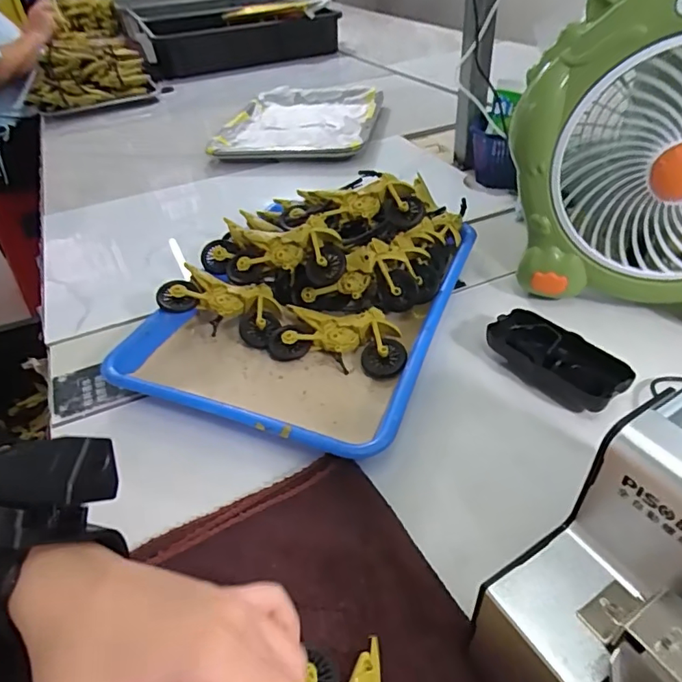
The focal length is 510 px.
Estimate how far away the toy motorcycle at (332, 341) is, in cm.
45.5
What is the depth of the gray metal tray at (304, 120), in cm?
94.4
